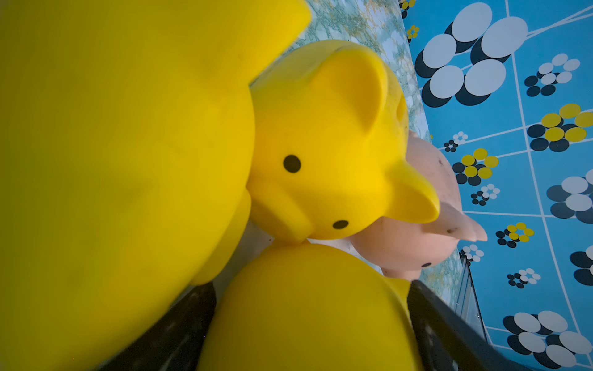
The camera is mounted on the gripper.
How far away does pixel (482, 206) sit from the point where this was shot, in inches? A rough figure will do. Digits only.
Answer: 21
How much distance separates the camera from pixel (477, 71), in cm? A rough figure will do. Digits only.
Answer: 51
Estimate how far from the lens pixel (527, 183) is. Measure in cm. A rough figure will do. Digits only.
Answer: 48
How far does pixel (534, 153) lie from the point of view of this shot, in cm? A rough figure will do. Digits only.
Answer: 46
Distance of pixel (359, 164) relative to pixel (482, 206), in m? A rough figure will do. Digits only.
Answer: 0.63
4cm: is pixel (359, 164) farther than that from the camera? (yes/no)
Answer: Yes.
